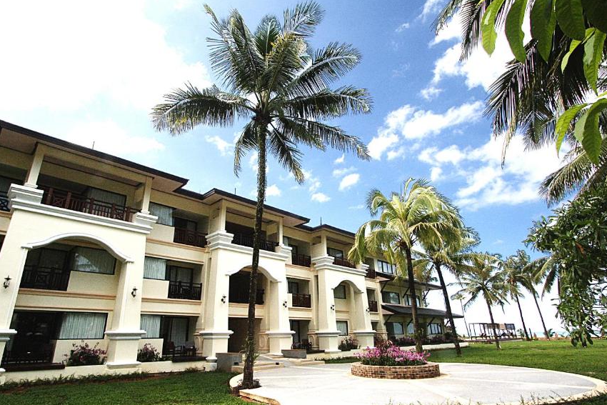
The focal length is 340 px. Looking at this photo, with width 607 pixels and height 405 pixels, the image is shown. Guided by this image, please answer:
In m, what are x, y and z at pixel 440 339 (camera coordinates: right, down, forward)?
(13.00, 13.09, 32.89)

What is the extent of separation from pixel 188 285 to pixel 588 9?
737 inches

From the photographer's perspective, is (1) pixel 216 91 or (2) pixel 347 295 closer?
(1) pixel 216 91

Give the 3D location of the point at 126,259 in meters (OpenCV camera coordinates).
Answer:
(-7.72, 2.49, 14.40)

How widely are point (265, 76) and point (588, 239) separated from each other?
935 centimetres

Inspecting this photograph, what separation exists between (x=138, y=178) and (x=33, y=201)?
4511mm

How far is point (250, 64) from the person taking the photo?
37.1 feet

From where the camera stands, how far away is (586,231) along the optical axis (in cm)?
536

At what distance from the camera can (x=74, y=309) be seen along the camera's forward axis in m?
13.4

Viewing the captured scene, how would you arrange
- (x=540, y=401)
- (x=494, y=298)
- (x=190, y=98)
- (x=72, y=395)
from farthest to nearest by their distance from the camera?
1. (x=494, y=298)
2. (x=190, y=98)
3. (x=72, y=395)
4. (x=540, y=401)

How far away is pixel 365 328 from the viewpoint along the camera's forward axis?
82.9 ft

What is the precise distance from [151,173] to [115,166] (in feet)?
5.05

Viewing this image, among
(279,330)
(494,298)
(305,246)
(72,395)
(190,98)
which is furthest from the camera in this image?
(494,298)

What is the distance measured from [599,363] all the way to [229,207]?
18.0m

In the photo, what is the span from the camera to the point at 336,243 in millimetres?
27894

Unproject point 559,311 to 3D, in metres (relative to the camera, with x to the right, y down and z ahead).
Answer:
(3.48, 1.50, 4.83)

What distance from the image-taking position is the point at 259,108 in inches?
471

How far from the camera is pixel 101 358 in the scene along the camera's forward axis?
13.0m

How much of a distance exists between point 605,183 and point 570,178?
865cm

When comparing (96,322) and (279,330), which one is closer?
(96,322)

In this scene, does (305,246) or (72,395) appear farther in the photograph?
(305,246)

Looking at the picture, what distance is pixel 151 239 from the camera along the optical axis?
1650cm

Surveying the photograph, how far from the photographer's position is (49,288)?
44.4 feet
